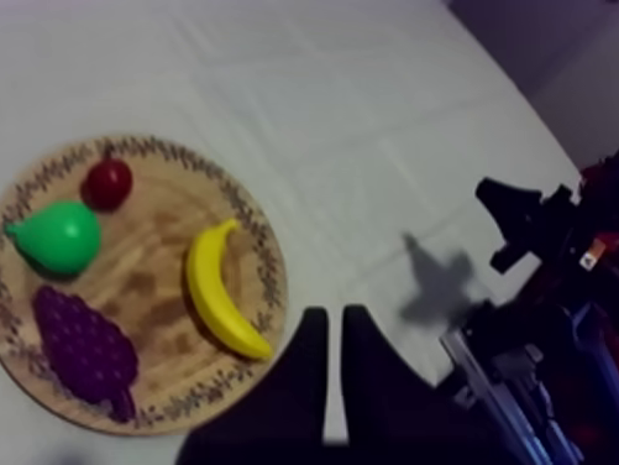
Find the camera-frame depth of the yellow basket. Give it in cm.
not in view
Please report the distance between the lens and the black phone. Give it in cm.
not in the image
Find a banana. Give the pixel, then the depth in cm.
[219, 291], 45.9 centimeters
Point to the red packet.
no red packet visible
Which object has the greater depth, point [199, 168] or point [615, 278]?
point [199, 168]
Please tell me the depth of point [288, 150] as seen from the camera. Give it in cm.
66.7 centimeters
